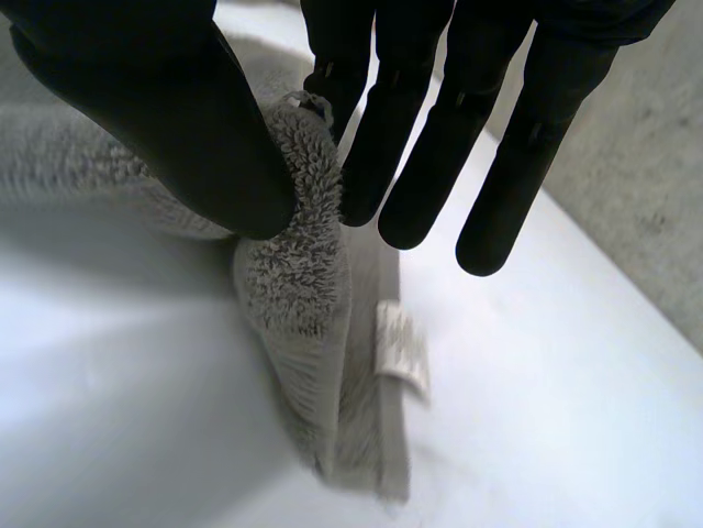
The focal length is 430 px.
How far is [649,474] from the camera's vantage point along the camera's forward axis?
0.297 metres

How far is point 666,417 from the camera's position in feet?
1.172

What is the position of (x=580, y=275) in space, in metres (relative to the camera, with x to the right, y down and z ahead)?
(0.254, 0.017, 0.470)

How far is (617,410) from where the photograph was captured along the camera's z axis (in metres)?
0.325

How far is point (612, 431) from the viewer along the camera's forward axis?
30.4cm

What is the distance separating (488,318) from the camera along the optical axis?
31.3 cm

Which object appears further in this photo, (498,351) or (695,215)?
(695,215)

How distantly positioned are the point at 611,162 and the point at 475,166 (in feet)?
0.669

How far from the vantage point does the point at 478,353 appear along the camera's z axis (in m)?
0.286

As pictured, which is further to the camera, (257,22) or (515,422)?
(257,22)

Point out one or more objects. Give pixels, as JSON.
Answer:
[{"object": "towel", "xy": [298, 265]}, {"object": "small white label", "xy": [401, 347]}]

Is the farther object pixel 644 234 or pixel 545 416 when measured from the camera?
pixel 644 234

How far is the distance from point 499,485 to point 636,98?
0.523 meters

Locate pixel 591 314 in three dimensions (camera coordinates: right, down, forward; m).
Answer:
(0.234, 0.051, 0.413)

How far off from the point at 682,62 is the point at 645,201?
6.43 inches

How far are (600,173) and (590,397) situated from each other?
1.232 ft

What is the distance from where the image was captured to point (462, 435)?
0.243 meters

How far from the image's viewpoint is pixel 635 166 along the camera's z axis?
54.9 centimetres
